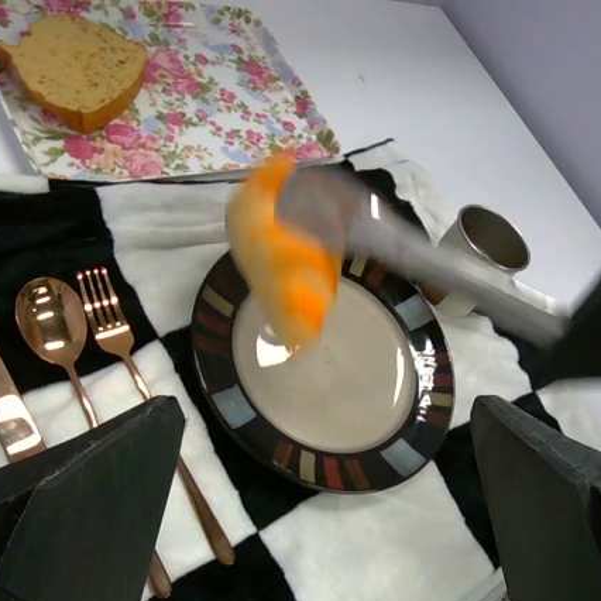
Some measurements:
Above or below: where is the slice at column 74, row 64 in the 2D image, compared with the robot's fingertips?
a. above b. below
a
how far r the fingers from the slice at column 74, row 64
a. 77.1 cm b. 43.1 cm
b
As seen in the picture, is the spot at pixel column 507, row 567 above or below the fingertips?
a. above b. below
b
